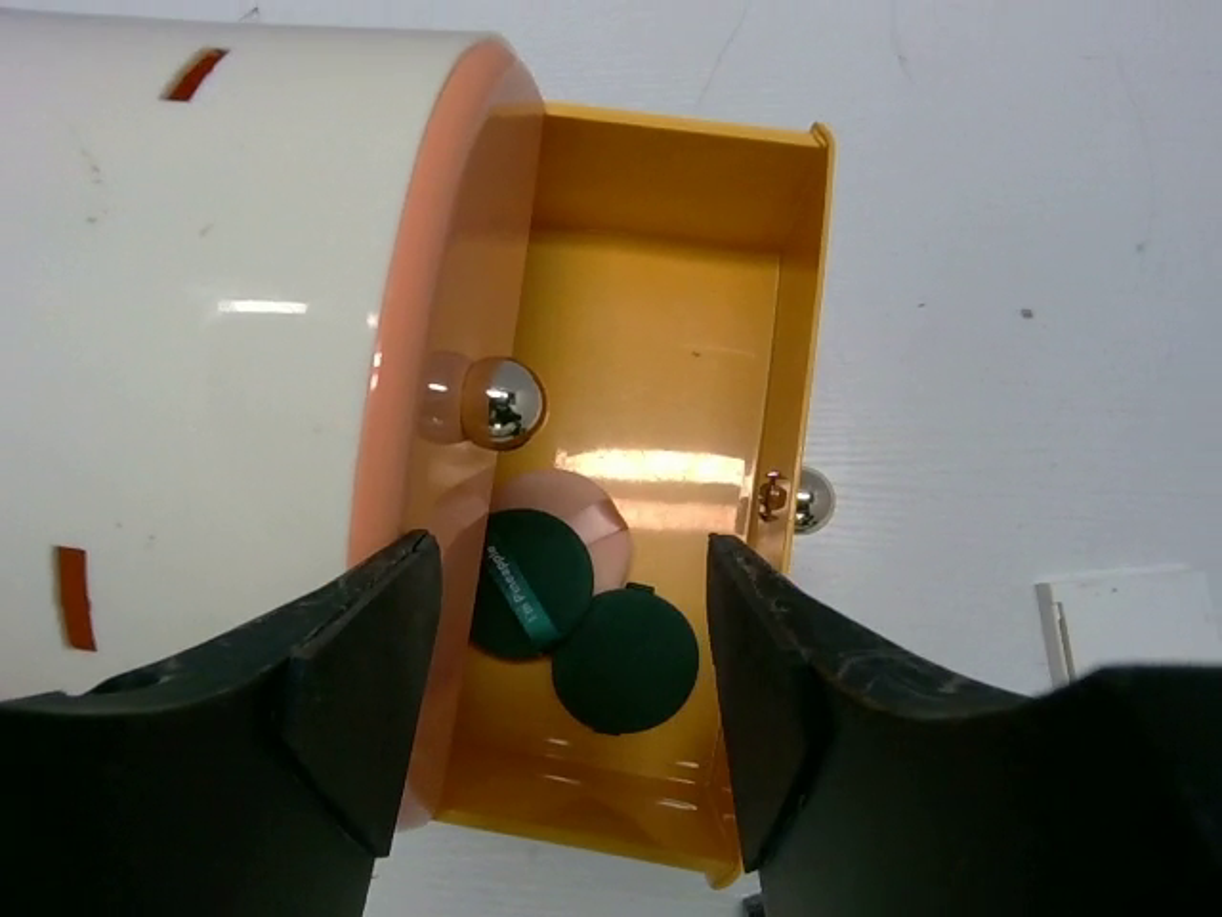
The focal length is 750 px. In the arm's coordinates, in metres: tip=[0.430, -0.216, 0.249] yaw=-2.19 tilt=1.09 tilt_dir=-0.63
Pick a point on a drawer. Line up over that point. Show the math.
Drawer: at (802, 289)
Where the gripper would land: (579, 581)
Error right in the image: about 0.075 m
Error up in the image: about 0.095 m
Image right, in the arm's axes = (cos(yaw), sin(yaw)) = (cos(-2.19), sin(-2.19)) = (-0.580, -0.814)
Image up, in the arm's axes = (-sin(yaw), cos(yaw)) = (0.814, -0.580)
Move = error right * image right + error up * image up = 0.075 * (-0.580, -0.814) + 0.095 * (0.814, -0.580) = (0.034, -0.116) m
Target = tip + move = (0.430, -0.216) + (0.034, -0.116) = (0.464, -0.332) m
Distance to move = sqrt(0.034^2 + (-0.116)^2) = 0.121 m
Lined up before moving (within 0.02 m)? 0.121 >= 0.02, so no
